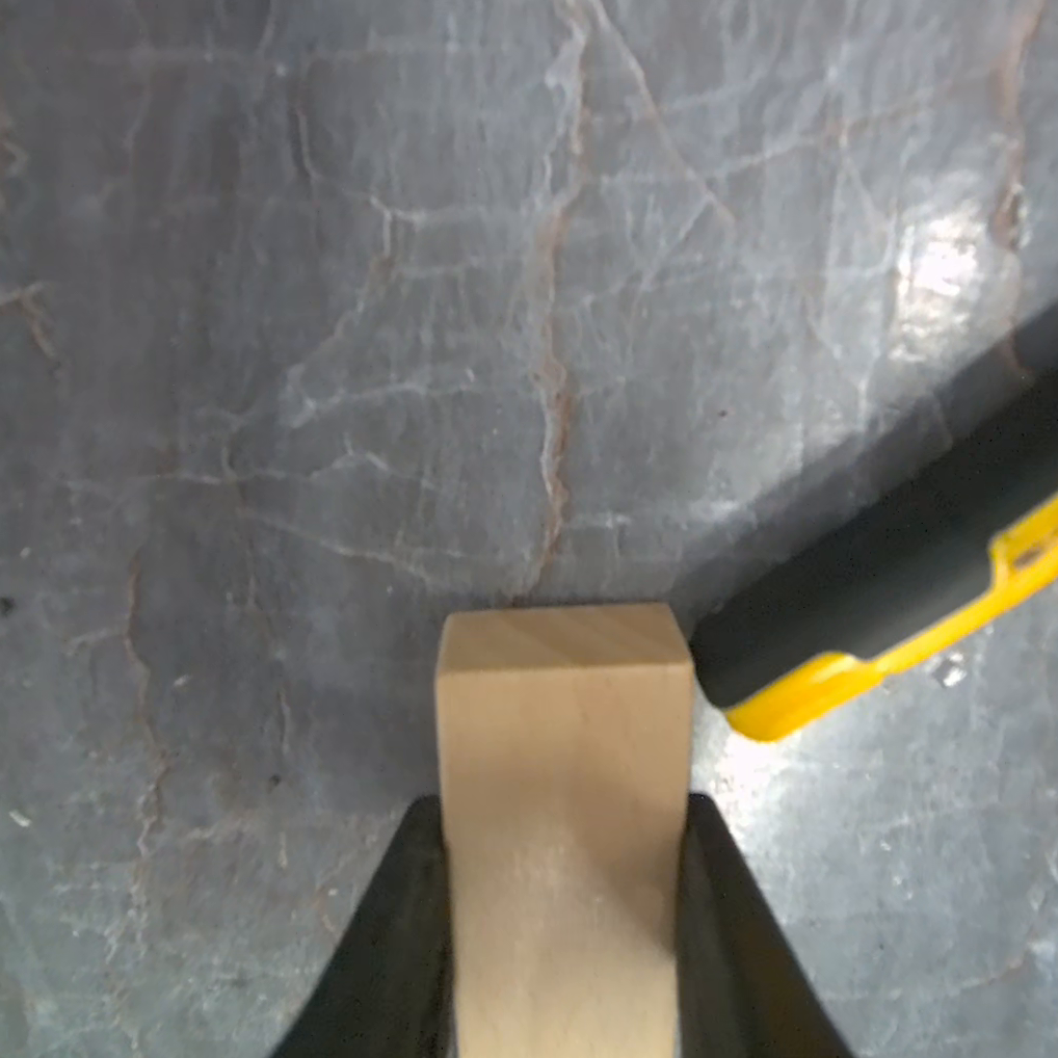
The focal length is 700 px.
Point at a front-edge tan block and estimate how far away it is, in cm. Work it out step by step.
Pixel: (561, 688)
Edge pixels: (448, 850), (678, 850)
Apparent span = 678 - 448 = 230 px
Physical span ≈ 2.8 cm
Distance = focal length · physical span / apparent span = 700 · 2.8 / 230 = 8.5 cm
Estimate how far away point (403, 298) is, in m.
0.084
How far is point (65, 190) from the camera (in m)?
0.082
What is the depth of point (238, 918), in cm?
11.2
